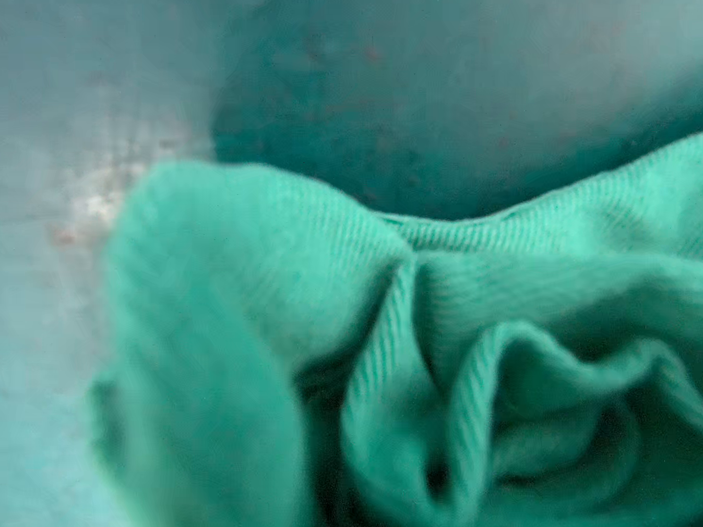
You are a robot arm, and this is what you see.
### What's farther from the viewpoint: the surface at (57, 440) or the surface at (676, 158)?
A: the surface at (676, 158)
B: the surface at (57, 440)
B

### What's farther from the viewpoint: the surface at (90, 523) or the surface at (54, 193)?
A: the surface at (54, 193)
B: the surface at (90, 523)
B

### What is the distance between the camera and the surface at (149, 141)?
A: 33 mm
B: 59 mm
B

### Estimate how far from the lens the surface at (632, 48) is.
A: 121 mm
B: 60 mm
B

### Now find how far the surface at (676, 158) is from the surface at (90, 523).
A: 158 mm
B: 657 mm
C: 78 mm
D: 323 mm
A

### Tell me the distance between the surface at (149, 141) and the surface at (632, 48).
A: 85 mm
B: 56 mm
A

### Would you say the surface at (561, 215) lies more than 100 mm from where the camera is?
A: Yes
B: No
B

